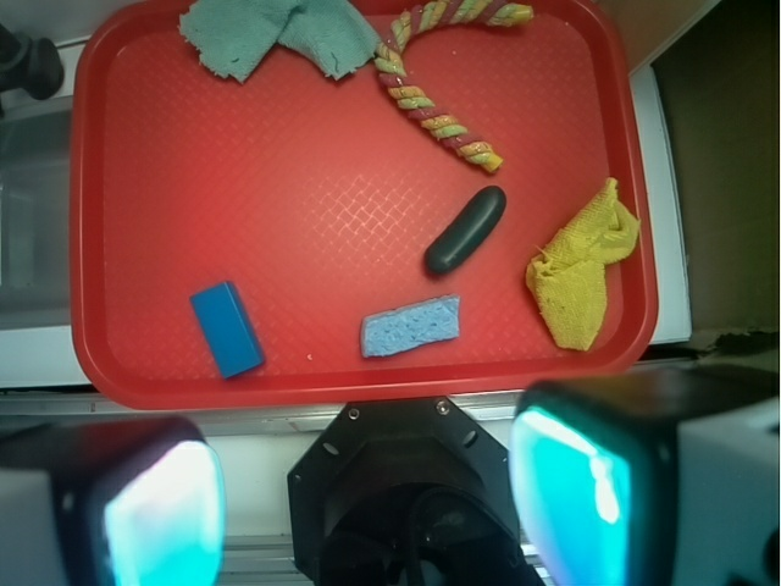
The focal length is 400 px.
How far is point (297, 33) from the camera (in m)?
0.27
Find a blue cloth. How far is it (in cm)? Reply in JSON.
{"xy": [275, 31], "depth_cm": 27.3}
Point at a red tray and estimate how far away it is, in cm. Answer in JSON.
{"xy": [304, 244], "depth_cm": 27.3}
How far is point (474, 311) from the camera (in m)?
0.28
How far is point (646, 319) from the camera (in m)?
0.27
